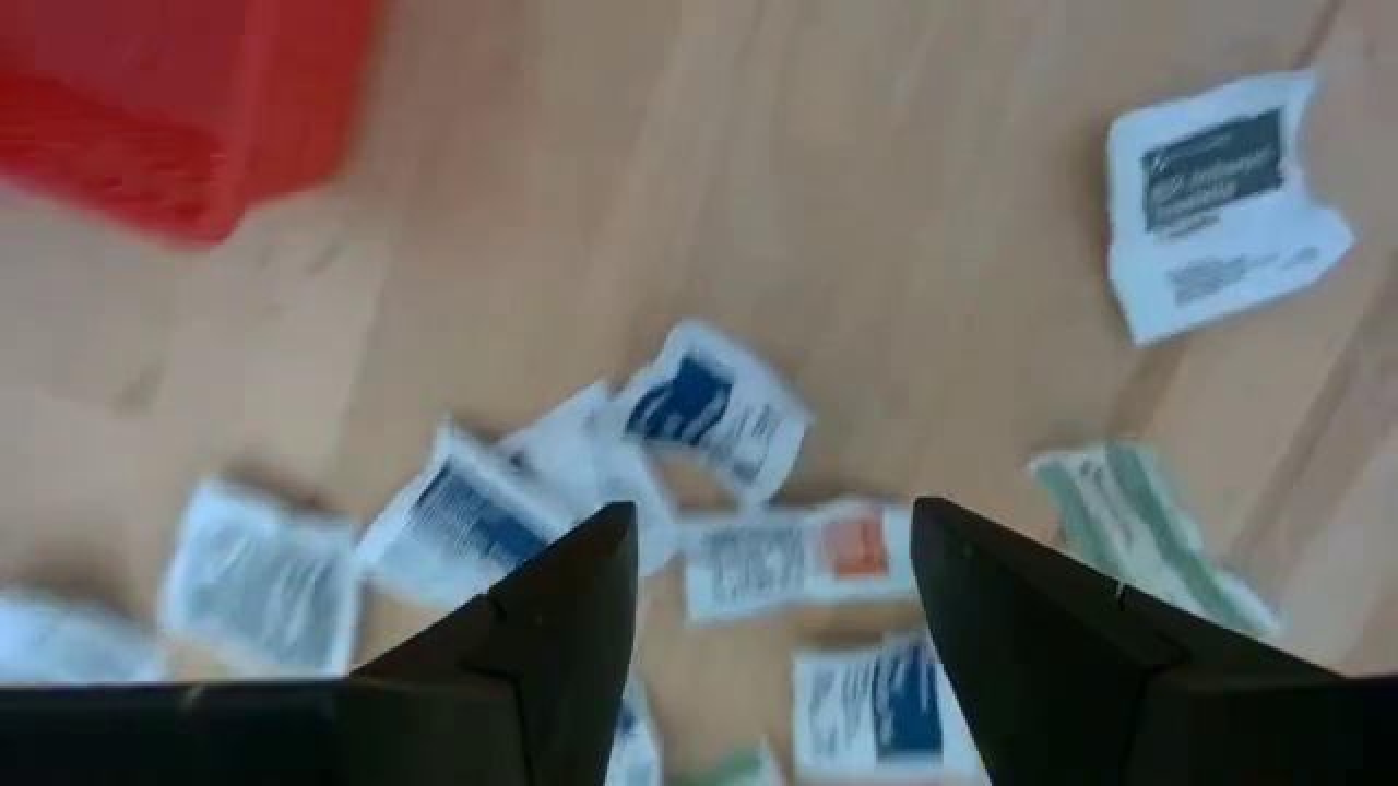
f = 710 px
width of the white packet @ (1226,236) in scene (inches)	2
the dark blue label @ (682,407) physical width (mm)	17
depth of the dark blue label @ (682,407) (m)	0.18
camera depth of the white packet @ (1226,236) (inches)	7
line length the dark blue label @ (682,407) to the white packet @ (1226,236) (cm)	14
